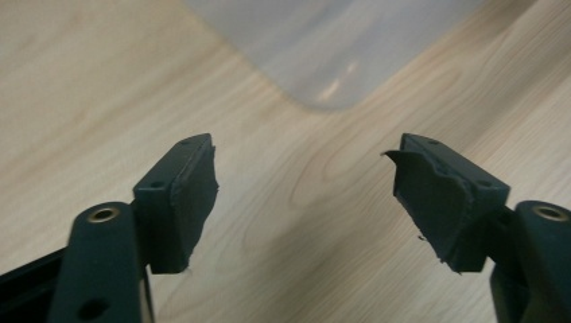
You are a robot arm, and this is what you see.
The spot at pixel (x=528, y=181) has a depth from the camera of 14.1 cm.
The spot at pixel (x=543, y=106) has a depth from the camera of 15.7 cm.
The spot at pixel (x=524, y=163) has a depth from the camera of 14.5 cm.
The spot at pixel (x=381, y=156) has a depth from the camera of 15.2 cm.
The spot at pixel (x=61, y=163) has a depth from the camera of 16.4 cm.
